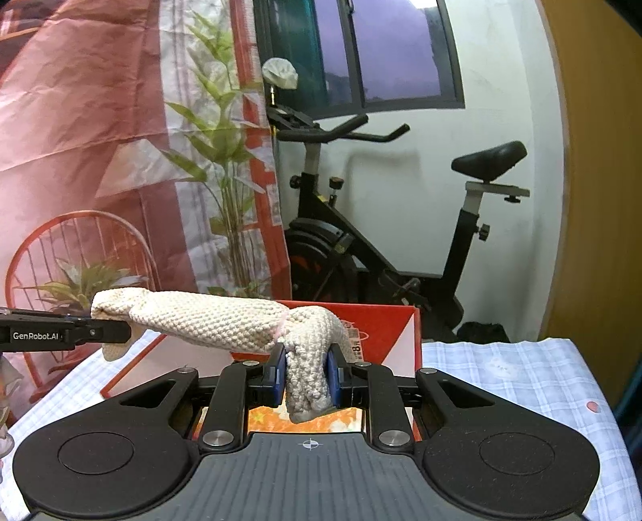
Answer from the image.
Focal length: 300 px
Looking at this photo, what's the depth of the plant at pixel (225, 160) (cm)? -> around 83 cm
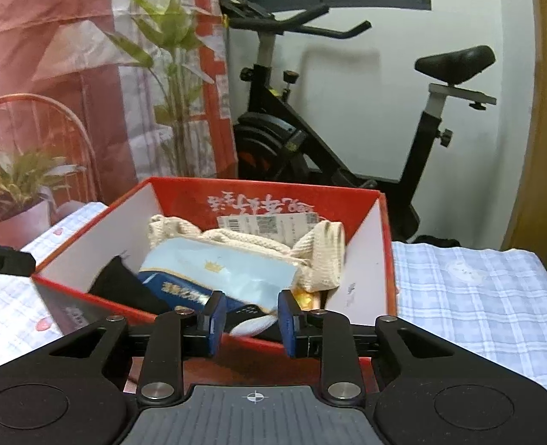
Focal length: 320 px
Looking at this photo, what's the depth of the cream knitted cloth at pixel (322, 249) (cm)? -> around 35 cm
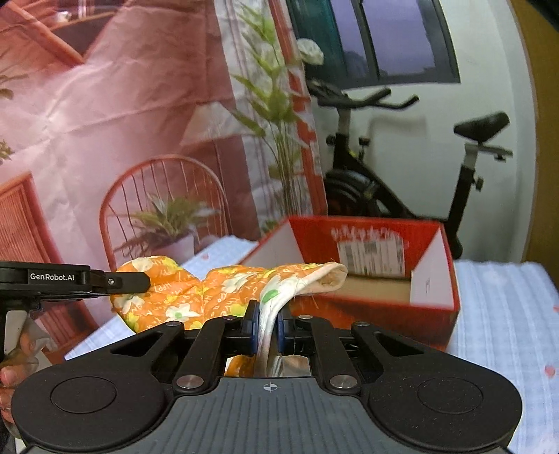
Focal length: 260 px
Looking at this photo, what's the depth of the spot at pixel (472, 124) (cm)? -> around 63 cm
